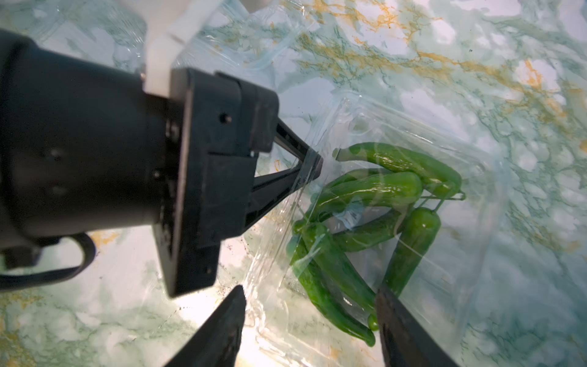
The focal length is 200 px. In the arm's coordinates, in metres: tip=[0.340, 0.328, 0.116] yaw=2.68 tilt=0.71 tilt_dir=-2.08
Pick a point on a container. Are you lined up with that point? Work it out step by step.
Container: at (298, 337)
Going straight down, the gripper lands at: (300, 269)
Gap right in the picture ≈ -0.001 m
Gap up in the picture ≈ -0.055 m
Picture right, in the arm's axes = (cos(yaw), sin(yaw)) = (cos(2.68), sin(2.68)) = (-0.895, 0.445)
Picture up, in the arm's axes = (-sin(yaw), cos(yaw)) = (-0.445, -0.895)
Move = gap right · picture right + gap up · picture up = -0.001 · (-0.895, 0.445) + (-0.055) · (-0.445, -0.895) = (0.025, 0.049) m
Target = tip + move = (0.340, 0.328) + (0.025, 0.049) = (0.365, 0.377) m
Distance to move = √(0.025² + 0.049²) = 0.055 m
Lined up (within 0.02 m)? 0.055 ≥ 0.02, so no
